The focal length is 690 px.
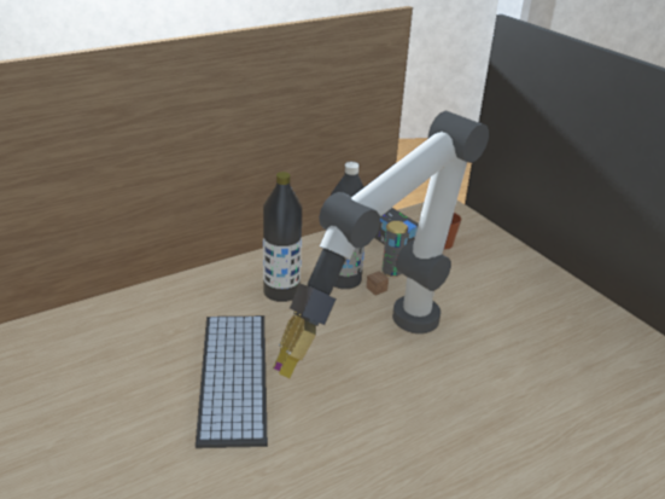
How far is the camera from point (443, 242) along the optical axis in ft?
4.781

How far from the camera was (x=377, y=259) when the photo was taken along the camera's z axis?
1.781 meters

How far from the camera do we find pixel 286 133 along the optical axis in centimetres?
199.3

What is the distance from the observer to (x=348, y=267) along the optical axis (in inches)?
64.23

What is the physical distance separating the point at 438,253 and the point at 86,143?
904mm

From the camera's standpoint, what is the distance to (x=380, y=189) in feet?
4.313

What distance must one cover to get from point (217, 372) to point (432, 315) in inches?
19.22

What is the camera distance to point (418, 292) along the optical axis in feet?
4.947

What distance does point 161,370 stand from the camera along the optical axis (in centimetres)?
140.4

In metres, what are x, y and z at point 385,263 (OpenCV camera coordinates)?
(0.129, 0.035, 1.706)

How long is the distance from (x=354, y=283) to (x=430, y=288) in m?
0.244

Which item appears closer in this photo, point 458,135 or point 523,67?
point 458,135

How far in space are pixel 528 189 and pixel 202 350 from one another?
1.010 m

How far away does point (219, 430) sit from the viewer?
1.266 meters

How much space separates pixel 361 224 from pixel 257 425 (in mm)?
417

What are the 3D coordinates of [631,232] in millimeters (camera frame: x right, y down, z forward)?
(708, -42, 1681)

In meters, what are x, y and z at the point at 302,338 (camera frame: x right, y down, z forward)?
(-0.055, 0.161, 1.258)

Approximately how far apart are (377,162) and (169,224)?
0.717m

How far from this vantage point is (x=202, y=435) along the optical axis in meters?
1.251
